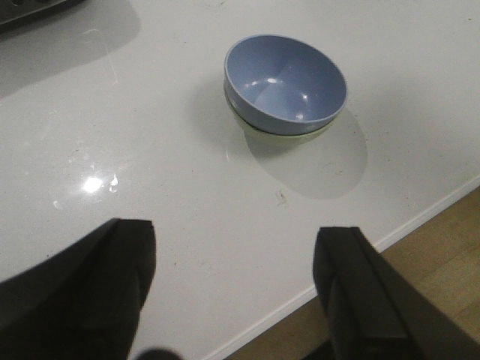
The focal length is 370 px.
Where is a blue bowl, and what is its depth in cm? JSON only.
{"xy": [283, 86], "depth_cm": 44.7}
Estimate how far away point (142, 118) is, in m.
0.446
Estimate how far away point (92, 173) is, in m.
0.409
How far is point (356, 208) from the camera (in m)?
0.397
